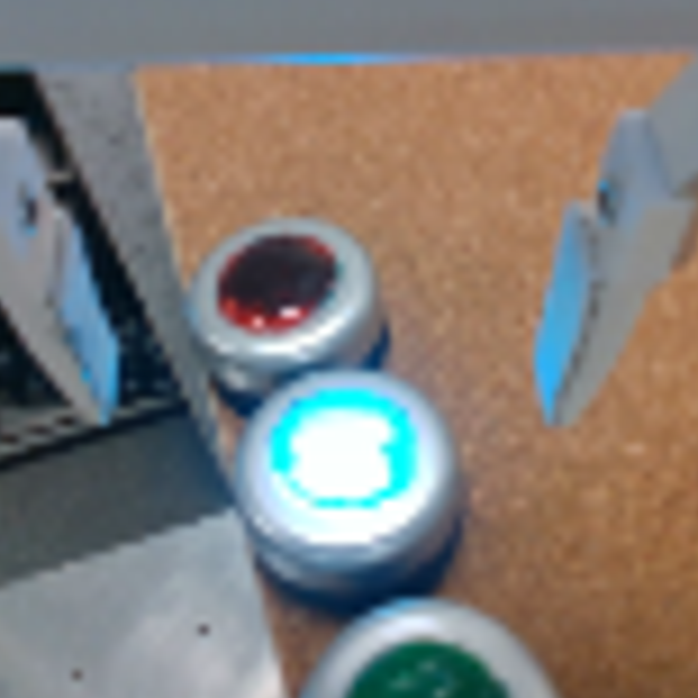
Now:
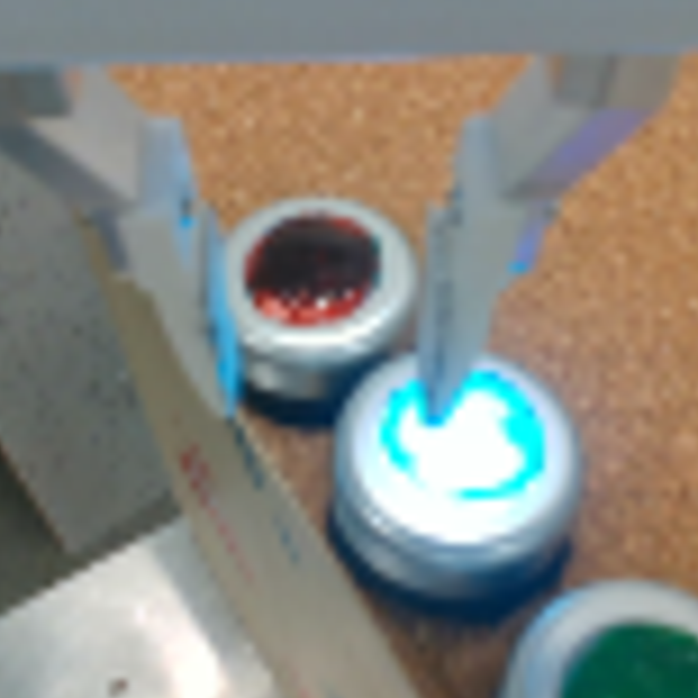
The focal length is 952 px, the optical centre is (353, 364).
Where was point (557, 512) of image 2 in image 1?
[408, 531]
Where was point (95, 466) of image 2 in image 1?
hidden
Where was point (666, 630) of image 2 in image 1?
[459, 652]
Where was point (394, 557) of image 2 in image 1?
[264, 543]
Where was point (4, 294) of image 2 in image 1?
hidden
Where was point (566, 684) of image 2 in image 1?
[354, 678]
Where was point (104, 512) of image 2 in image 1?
hidden
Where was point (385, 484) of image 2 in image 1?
[264, 480]
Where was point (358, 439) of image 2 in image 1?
[257, 437]
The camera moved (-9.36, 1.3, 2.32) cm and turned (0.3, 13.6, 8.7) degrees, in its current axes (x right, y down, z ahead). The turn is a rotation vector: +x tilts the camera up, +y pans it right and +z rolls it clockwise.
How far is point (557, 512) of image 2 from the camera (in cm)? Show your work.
Same point in image 1: (408, 531)
Lens distortion: small
Corrected for the turn = (408, 531) rotated by (-0.3, -13.6, -8.7) degrees = (207, 545)
Parallax in x = 207 − 557 = -350 px
Pixels from centre = 207 − 353 = -146 px
Depth = (focal length × move right − pixels from centre × move ahead) ÷ parallax = (952 × (-9.36) − (-146) × 2.32) ÷ (-350) = (-8910.72 − (-338.72)) ÷ (-350) = -8572 ÷ (-350) = 24.5 cm
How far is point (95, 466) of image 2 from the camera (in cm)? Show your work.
Same point in image 1: hidden, so can't triangulate
Estimated depth ≈ 156.7 cm
